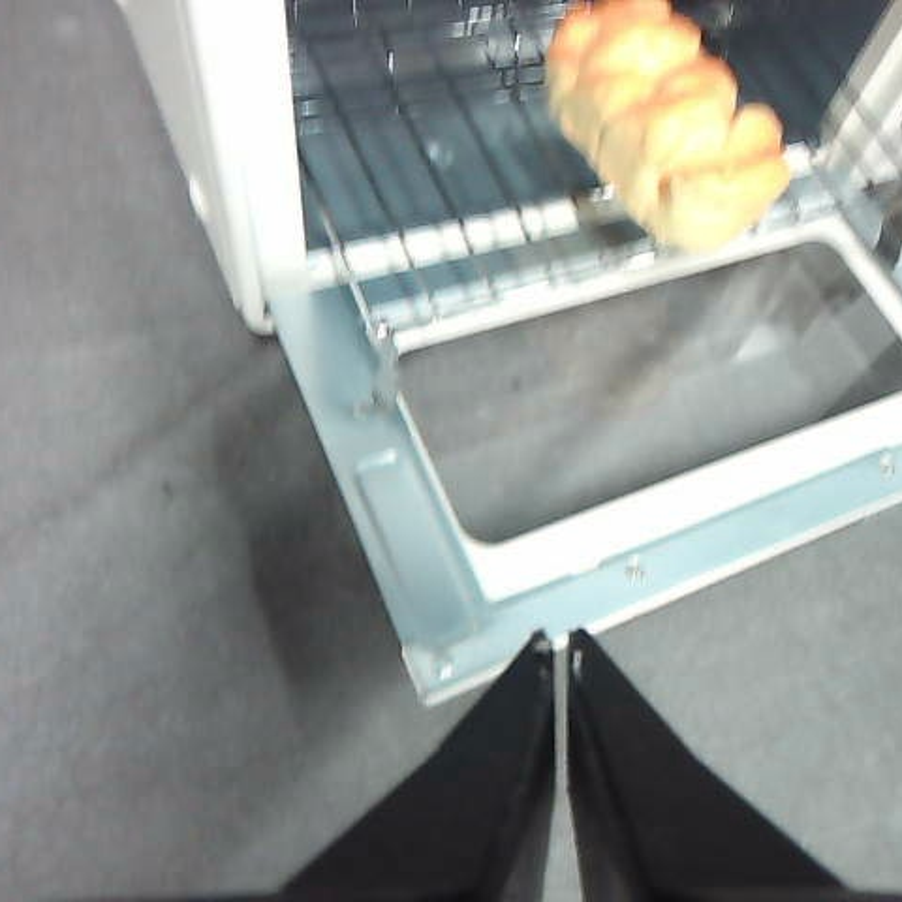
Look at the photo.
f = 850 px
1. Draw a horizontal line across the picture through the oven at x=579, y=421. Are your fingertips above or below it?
Below.
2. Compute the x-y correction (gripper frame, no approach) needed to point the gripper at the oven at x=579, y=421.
Right by 0.3 inches, down by 1.9 inches.
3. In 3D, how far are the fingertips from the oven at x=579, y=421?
9.9 inches.
